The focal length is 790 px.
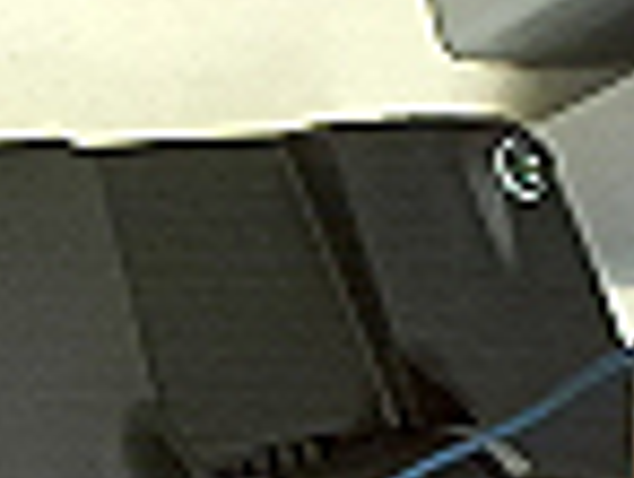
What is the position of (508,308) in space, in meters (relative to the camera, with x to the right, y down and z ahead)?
(0.145, 0.056, 0.655)

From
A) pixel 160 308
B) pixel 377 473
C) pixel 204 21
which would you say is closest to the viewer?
pixel 377 473

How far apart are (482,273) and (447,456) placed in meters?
0.28

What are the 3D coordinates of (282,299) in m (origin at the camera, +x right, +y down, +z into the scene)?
(-0.026, 0.045, 0.581)

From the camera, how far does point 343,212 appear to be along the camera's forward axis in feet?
1.99

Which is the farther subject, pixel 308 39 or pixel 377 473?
pixel 308 39

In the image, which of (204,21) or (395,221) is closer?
(395,221)

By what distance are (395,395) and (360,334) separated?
0.05 meters

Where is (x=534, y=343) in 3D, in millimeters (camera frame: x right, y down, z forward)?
(166, 83, 658)

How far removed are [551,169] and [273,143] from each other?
0.24 metres

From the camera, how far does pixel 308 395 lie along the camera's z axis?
21.96 inches

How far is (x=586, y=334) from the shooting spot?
69.7 cm

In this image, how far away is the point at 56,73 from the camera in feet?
2.57

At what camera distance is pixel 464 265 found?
0.64 m

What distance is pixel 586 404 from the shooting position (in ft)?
2.16

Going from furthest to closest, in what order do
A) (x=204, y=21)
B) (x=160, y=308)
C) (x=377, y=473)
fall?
(x=204, y=21), (x=160, y=308), (x=377, y=473)

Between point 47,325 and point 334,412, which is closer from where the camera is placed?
point 47,325

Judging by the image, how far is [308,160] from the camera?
63.0cm

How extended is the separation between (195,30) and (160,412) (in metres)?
0.54

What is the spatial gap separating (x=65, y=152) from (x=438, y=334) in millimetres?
300

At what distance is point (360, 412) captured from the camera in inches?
22.64

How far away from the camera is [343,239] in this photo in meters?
0.61

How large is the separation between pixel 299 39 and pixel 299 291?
1.456ft
